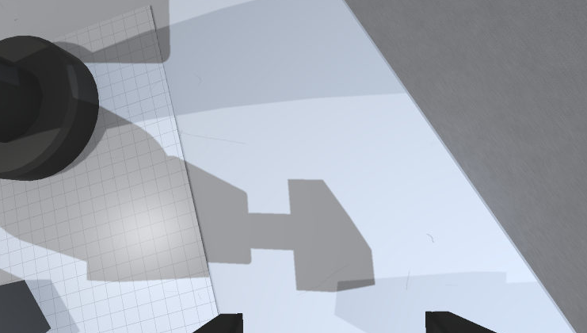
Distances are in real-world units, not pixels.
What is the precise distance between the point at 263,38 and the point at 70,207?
0.519 ft

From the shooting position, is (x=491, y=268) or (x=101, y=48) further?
(x=101, y=48)

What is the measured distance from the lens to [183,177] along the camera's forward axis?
0.20 meters

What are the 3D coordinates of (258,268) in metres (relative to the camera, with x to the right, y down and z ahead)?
(-0.019, 0.057, 0.187)

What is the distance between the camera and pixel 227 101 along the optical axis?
7.97 inches

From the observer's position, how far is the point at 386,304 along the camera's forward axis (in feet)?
0.57

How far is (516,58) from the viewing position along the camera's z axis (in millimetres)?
929

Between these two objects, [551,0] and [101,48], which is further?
[551,0]

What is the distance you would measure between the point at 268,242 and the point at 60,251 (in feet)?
0.42

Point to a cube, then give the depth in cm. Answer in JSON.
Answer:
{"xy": [2, 318], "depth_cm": 18.1}

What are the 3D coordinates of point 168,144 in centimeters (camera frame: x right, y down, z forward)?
(-7.6, -1.3, 20.3)

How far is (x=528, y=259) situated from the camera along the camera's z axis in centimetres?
86.0

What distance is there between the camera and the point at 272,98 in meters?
0.20

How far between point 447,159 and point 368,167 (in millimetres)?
43

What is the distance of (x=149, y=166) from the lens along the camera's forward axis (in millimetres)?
203

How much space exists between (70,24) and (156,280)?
0.18 metres

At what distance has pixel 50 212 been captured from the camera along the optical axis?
0.21m

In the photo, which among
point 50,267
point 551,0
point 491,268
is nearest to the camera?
point 491,268
